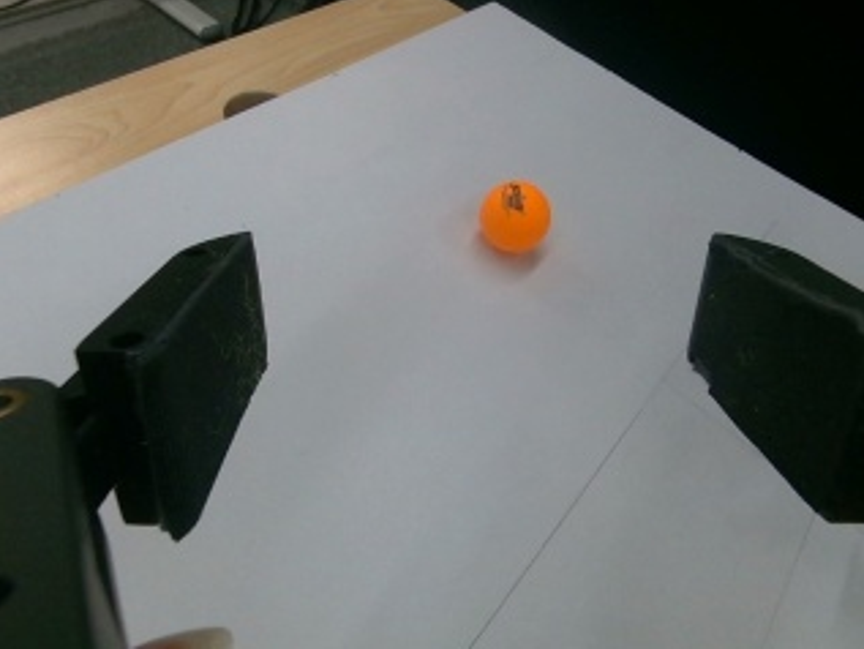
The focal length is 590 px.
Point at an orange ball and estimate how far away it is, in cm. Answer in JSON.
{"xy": [516, 205], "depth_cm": 31.9}
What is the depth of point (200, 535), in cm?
22.7
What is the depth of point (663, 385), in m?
0.314
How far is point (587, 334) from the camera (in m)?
0.325
